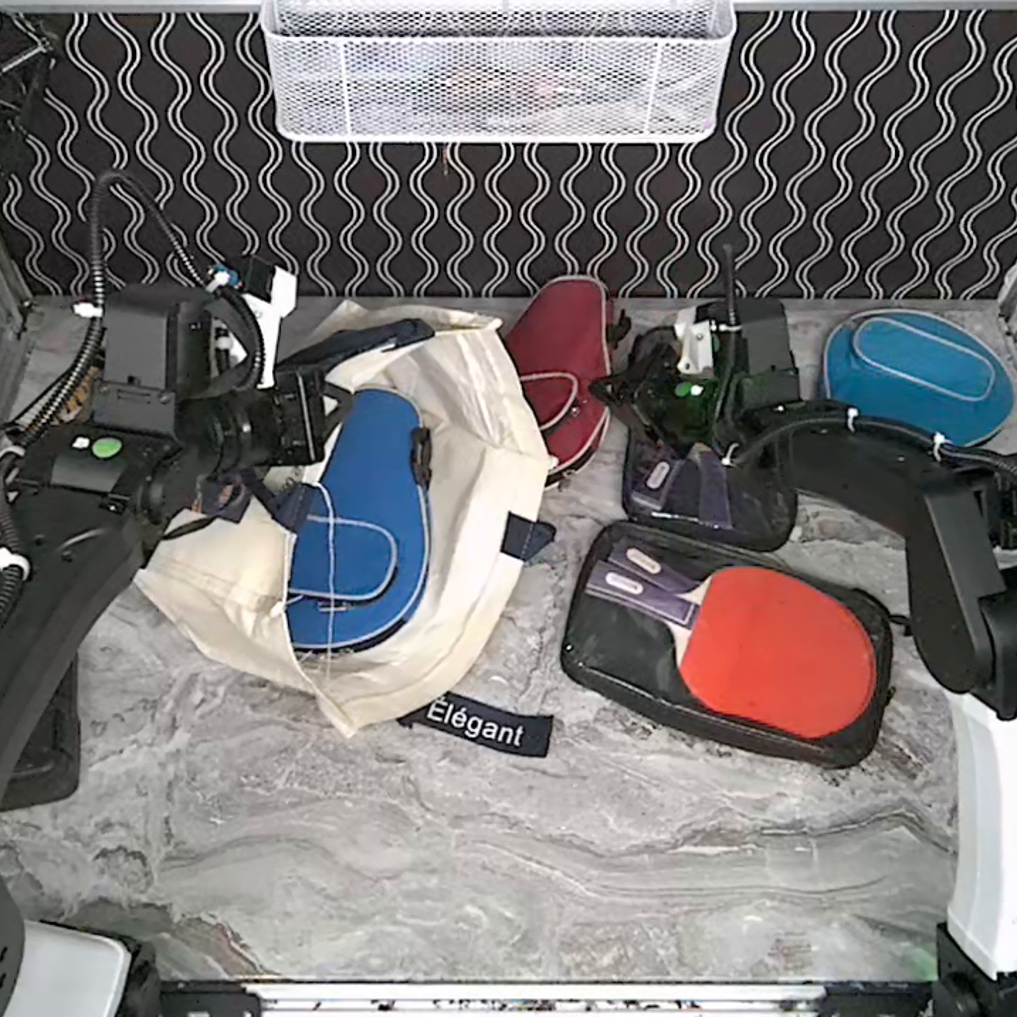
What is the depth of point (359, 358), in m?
0.817
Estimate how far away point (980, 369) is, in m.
1.123
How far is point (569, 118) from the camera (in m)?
0.918
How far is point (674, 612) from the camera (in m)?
0.943
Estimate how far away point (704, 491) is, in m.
1.050
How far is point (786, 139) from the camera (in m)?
1.106
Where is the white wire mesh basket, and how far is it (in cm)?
(494, 50), 129.8 cm
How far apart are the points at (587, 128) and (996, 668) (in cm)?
55.3
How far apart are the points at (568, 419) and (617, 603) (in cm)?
17.6
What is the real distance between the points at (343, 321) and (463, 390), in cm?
16.5
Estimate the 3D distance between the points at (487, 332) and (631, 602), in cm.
28.3
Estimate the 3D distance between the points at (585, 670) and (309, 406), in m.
0.368
